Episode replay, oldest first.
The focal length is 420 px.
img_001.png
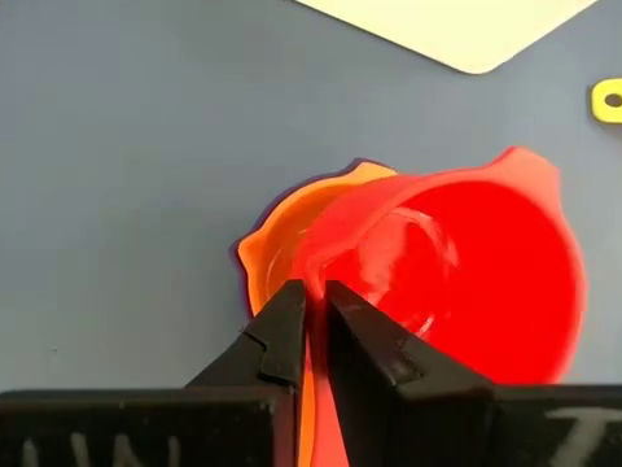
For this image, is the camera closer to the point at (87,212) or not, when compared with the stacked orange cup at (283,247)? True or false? False.
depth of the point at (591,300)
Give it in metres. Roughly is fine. Approximately 0.24 m.
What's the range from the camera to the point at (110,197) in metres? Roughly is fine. Approximately 0.19 m.
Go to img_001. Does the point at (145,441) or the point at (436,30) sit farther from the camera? The point at (436,30).
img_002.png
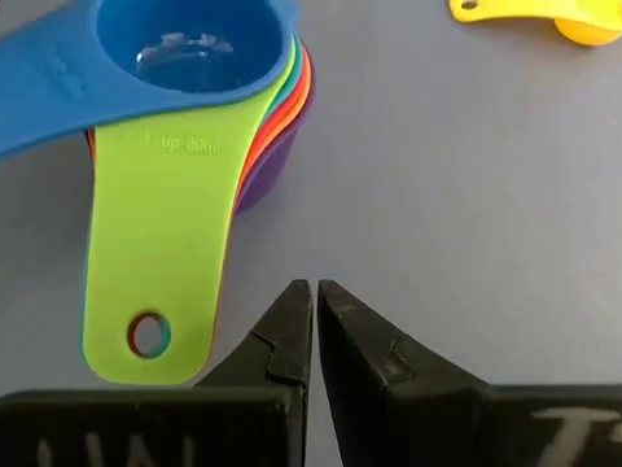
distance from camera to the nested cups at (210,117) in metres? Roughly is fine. Approximately 0.12 m.
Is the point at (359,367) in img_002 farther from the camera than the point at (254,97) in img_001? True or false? False.
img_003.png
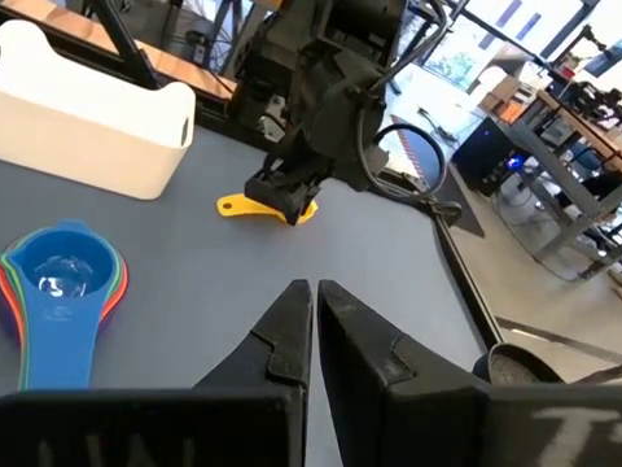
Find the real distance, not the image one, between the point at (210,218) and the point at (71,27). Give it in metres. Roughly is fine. Approximately 0.37 m.
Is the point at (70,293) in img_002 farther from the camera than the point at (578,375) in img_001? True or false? False.
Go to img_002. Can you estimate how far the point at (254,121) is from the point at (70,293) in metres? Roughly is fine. Approximately 0.09 m.
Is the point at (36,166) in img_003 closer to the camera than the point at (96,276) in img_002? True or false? False.
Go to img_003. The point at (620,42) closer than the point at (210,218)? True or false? False.
